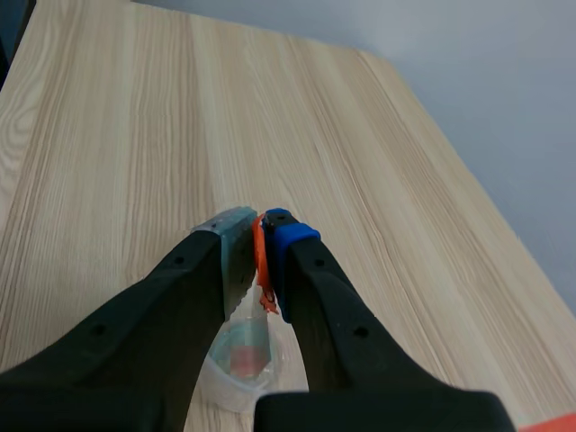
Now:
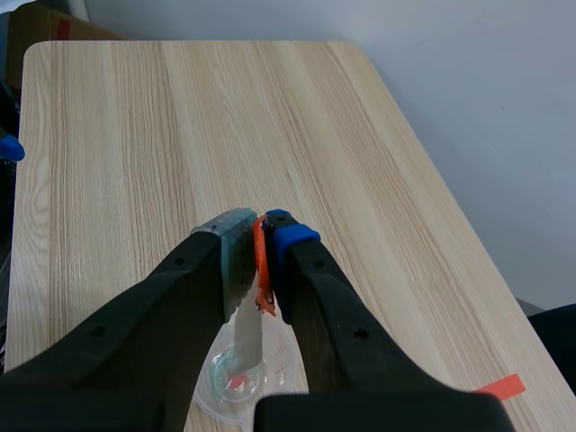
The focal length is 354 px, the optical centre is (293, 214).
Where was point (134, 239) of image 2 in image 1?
[131, 183]
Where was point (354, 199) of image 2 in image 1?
[388, 187]
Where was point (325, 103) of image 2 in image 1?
[356, 96]
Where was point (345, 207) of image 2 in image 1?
[379, 193]
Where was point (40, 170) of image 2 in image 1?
[30, 96]
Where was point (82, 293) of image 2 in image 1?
[51, 231]
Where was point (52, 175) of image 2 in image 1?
[44, 103]
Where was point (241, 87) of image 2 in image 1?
[269, 67]
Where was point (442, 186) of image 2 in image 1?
[480, 192]
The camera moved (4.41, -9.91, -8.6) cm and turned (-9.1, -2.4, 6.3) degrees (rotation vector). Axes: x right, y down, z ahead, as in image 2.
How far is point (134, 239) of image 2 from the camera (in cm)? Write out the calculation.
Same point in image 1: (131, 183)
Lens distortion: small
With the camera's turn undone = (131, 183) rotated by (9.1, 2.4, -6.3) degrees = (140, 144)
Parallax in y = 144 - 239 = -95 px
Pixels from centre = 144 - 214 = -70 px
Depth = (focal length * move down - pixels from centre * move ahead) / parallax = (354 * (-9.91) - (-70) * (-8.6)) / (-95) = (-3508.14 - 602) / (-95) = -4110.14 / (-95) = 43.3 cm
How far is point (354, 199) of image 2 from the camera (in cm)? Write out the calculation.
Same point in image 1: (388, 187)
Lens distortion: small
With the camera's turn undone = (388, 187) rotated by (9.1, 2.4, -6.3) degrees = (400, 117)
Parallax in y = 117 - 199 = -82 px
Pixels from centre = 117 - 214 = -97 px
Depth = (focal length * move down - pixels from centre * move ahead) / parallax = (354 * (-9.91) - (-97) * (-8.6)) / (-82) = (-3508.14 - 834.2) / (-82) = -4342.34 / (-82) = 53.0 cm
